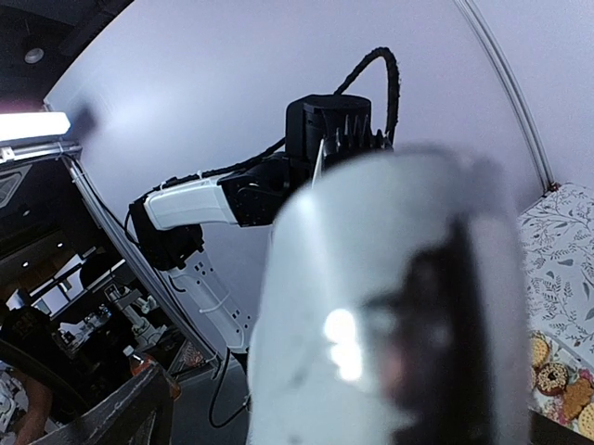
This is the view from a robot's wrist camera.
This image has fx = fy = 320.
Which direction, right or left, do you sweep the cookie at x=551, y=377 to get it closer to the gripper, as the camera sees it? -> Left.
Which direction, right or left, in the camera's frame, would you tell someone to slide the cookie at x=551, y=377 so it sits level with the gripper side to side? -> Left.
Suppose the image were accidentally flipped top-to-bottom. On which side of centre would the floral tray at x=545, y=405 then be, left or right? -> Right.
